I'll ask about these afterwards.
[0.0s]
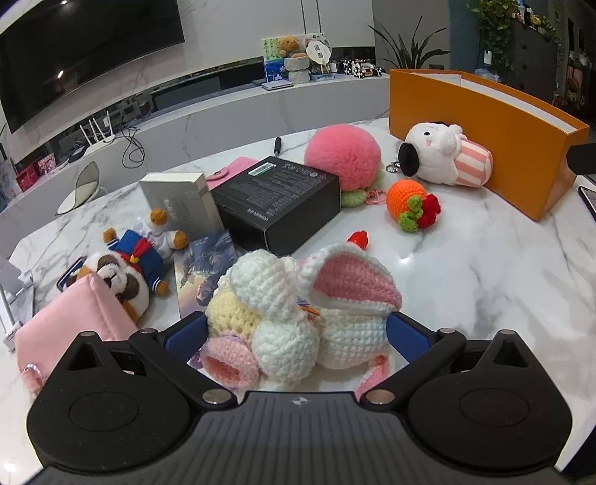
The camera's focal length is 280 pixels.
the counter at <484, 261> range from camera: 8.4 inches
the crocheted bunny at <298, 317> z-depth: 4.8 inches
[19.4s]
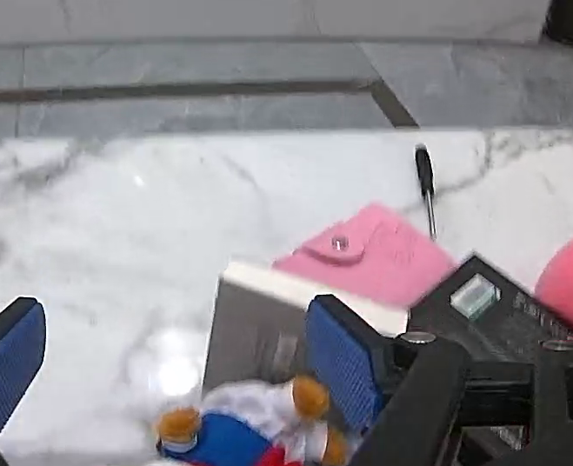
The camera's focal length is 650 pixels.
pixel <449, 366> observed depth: 3.7 inches
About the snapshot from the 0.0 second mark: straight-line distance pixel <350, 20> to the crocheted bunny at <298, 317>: 74.5 inches
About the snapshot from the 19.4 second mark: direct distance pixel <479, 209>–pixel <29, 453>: 13.2 inches
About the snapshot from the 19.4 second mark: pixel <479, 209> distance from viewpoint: 17.9 inches
